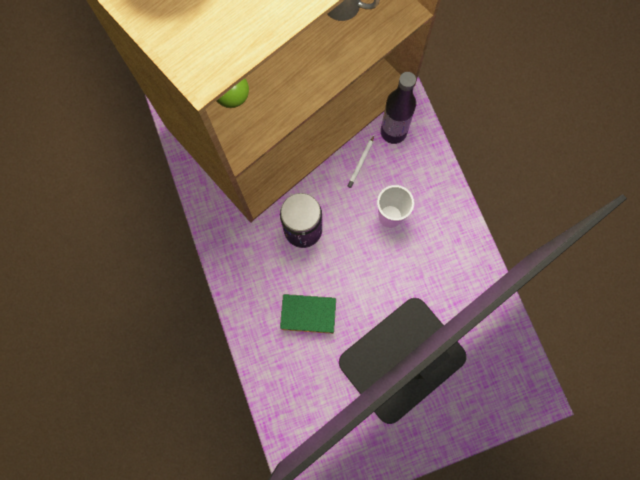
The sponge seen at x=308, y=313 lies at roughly 1.2 metres from the camera.
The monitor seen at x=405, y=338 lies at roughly 1.2 metres from the camera.
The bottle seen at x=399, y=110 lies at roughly 1.2 metres from the camera.
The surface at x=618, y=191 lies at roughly 2.1 metres from the camera.
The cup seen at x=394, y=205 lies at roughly 1.3 metres from the camera.
